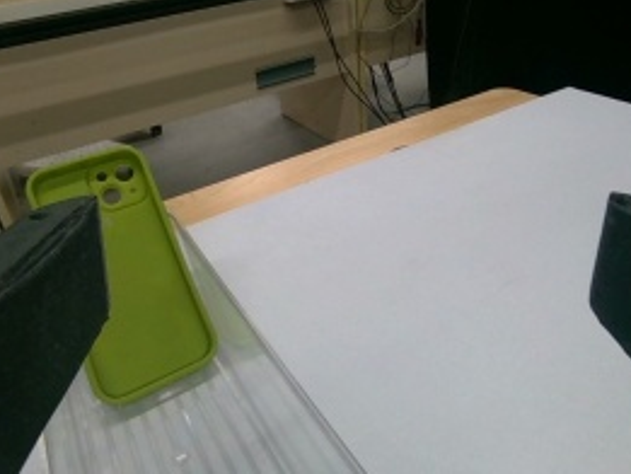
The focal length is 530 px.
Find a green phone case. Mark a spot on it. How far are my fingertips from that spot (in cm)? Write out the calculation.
Where the fingertips would meet: pixel (339, 213), depth ≈ 11.2 cm
Green phone case: pixel (153, 347), depth ≈ 31.5 cm
Ahead = object depth − fingertip depth = 31.5 − 11.2 = 20.3 cm
Right of the fingertips ≈ -9.2 cm
Down from the fingertips ≈ 9.3 cm
Total distance = √(ahead² + right² + down²) = √(20.3² + (-9.2)² + 9.3²) = 24.1 cm
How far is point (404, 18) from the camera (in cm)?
176.1
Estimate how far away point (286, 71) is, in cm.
165.4
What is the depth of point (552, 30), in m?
1.289
